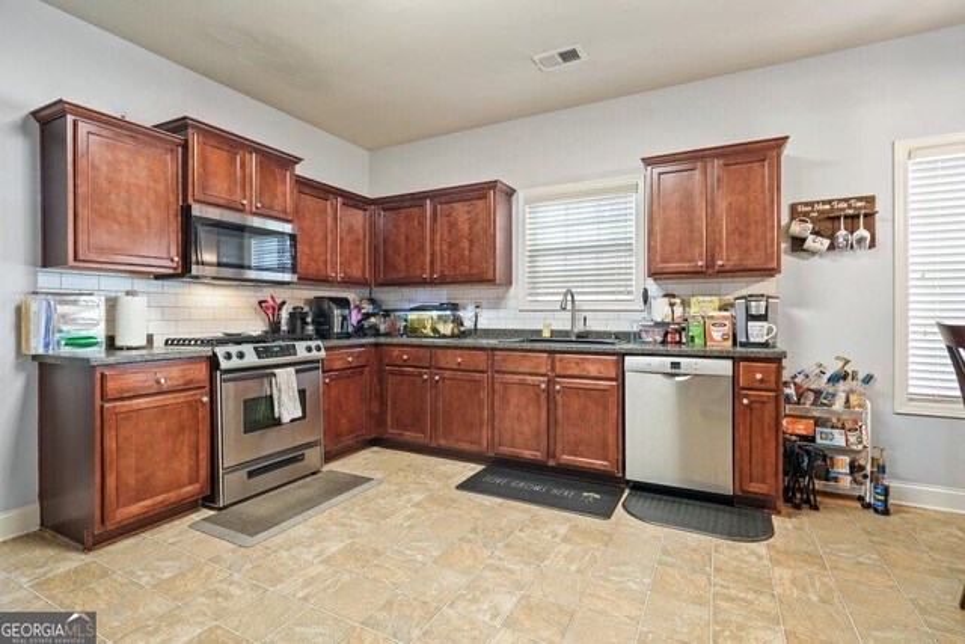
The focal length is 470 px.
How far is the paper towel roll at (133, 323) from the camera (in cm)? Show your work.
Endpoints: (131, 291), (131, 348)
Physical size: about 35.3 cm
Apparent size = 348 - 291 = 57 px
Distance = focal length * physical size / apparent size = 470 * 35.3 / 57 = 291.1 cm
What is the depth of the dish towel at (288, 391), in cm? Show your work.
Endpoints: (280, 368), (289, 422)
Physical size: about 37.5 cm
Apparent size = sqrt((289 - 280)^2 + (422 - 368)^2) = 55 px
Distance = focal length * physical size / apparent size = 470 * 37.5 / 55 = 320.5 cm
